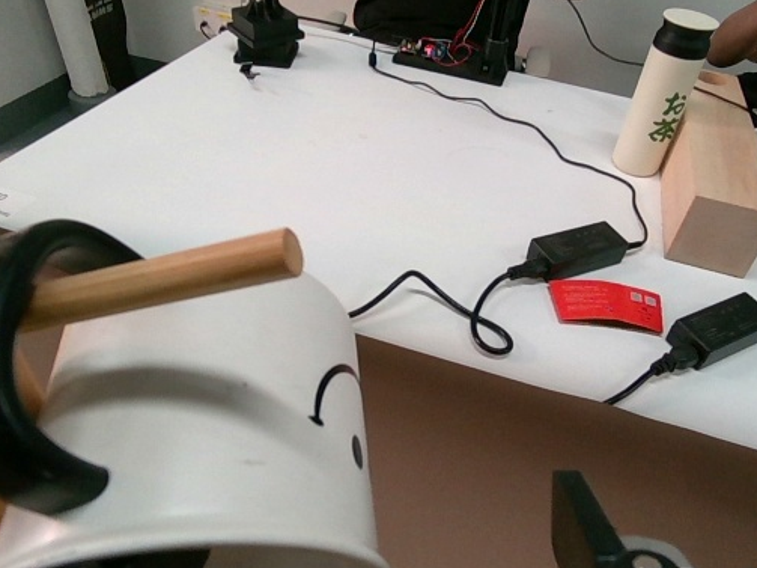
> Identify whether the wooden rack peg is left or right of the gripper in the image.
The wooden rack peg is positioned to the gripper's left.
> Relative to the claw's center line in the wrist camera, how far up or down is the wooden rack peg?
In the tool frame, the up-or-down offset from the tool line to the wooden rack peg is 6.4 cm up.
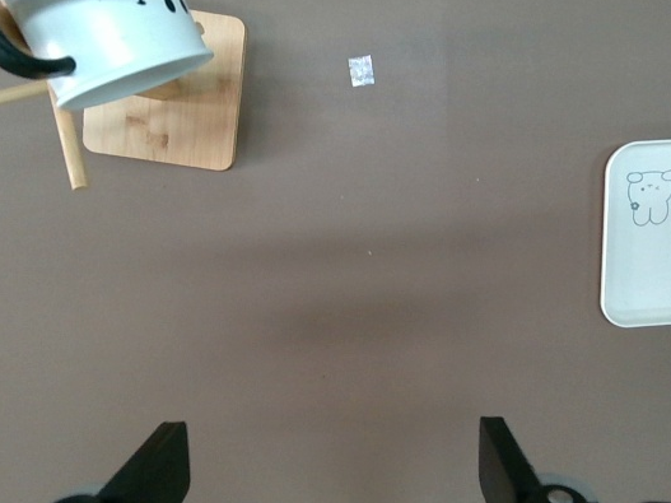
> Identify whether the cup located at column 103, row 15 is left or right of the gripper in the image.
The cup located at column 103, row 15 is positioned to the gripper's left.
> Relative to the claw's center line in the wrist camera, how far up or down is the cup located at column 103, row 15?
In the tool frame, the up-or-down offset from the tool line to the cup located at column 103, row 15 is 17.1 cm up.
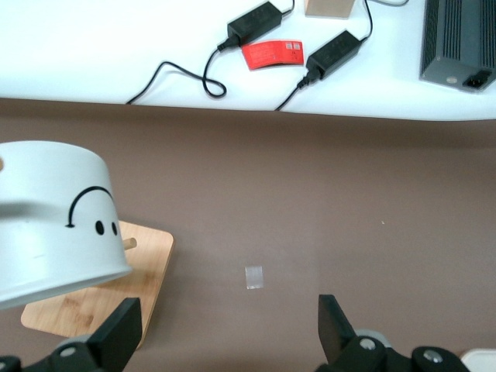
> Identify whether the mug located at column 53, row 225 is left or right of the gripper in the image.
The mug located at column 53, row 225 is positioned to the gripper's left.
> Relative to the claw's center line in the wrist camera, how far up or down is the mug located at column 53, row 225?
In the tool frame, the up-or-down offset from the tool line to the mug located at column 53, row 225 is 4.2 cm up.
